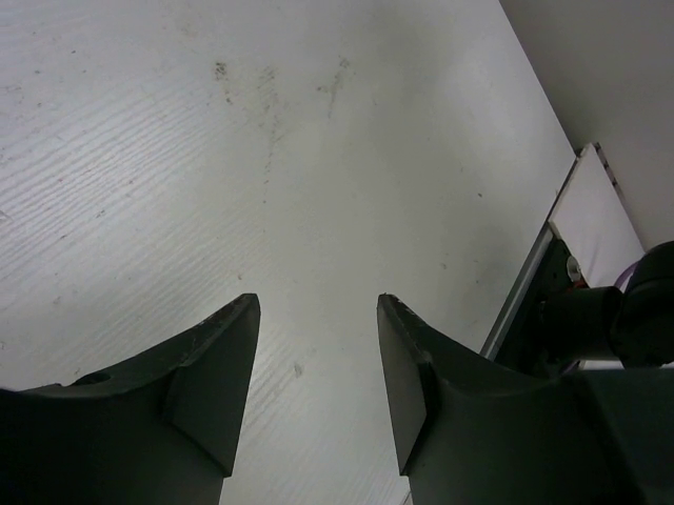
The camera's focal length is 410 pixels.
far object the spot at (400, 339) vs the spot at (439, 213): the spot at (439, 213)
closest to lens, the spot at (99, 306) or the spot at (199, 357): the spot at (199, 357)
the spot at (62, 127) depth estimate: 17.5 centimetres
depth reading for the spot at (84, 115): 18.1 centimetres
depth reading for the spot at (122, 126): 19.0 centimetres
Distance (the spot at (400, 339), the spot at (62, 127)): 17.0 centimetres
